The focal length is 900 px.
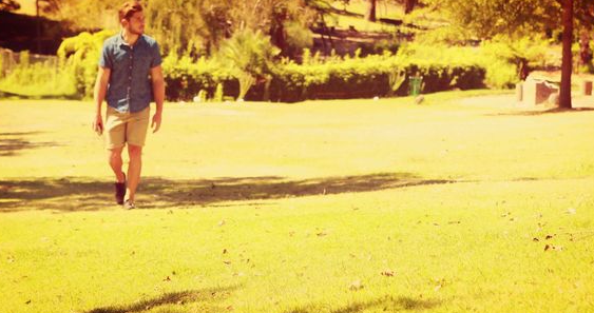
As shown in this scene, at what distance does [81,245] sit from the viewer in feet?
29.1

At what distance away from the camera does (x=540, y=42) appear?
53.5 meters

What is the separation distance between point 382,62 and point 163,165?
30412mm

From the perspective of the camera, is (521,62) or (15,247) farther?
(521,62)

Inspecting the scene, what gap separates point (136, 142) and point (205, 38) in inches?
1521

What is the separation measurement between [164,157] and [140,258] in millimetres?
12555

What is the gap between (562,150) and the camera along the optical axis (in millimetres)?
19552

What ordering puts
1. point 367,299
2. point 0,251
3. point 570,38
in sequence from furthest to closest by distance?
point 570,38 > point 0,251 > point 367,299

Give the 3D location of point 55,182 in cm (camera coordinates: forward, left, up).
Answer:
(1533, 410, -45)

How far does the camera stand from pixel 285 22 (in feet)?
188

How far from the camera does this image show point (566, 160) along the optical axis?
17.5 m

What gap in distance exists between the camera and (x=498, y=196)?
37.1 feet

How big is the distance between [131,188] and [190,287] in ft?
15.4

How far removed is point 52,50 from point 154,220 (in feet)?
165

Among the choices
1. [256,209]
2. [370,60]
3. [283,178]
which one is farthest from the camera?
[370,60]

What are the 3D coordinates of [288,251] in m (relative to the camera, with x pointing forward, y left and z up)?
(8.13, 0.08, -0.86)

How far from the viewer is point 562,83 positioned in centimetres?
3276

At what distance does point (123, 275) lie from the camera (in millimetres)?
7576

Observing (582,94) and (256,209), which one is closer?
(256,209)

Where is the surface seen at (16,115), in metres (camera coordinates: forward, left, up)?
(31.87, 9.89, 1.45)

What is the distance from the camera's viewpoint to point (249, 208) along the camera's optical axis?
1132cm

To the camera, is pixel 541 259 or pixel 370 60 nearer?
pixel 541 259

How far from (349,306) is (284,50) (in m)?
54.3
